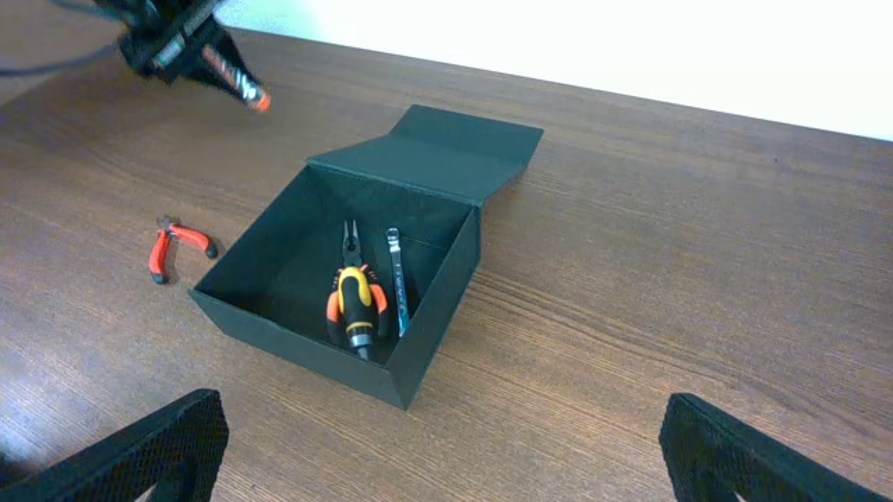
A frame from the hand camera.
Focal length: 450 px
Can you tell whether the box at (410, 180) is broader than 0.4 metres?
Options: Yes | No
No
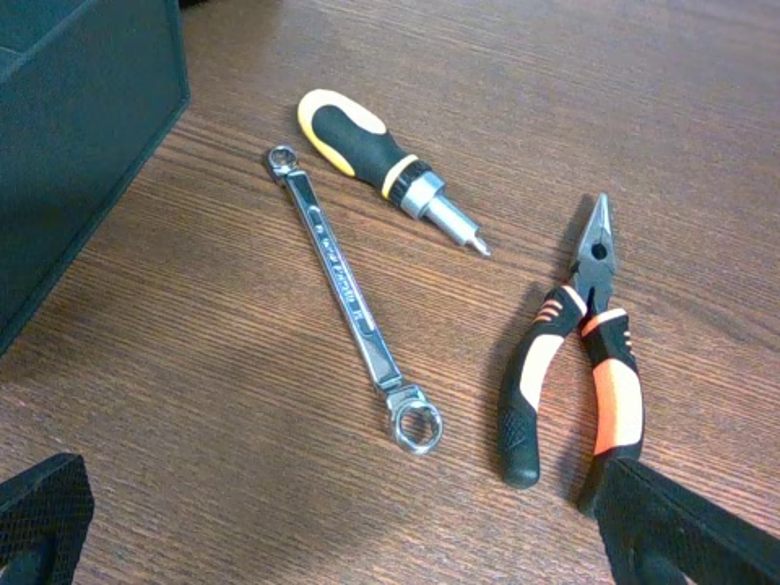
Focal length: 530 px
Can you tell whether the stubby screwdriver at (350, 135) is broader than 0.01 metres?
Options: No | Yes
Yes
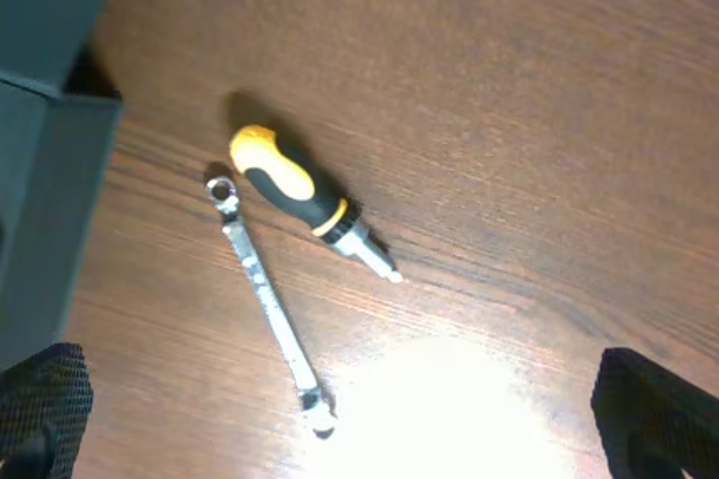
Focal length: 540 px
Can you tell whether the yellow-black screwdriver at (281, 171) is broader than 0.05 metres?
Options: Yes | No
No
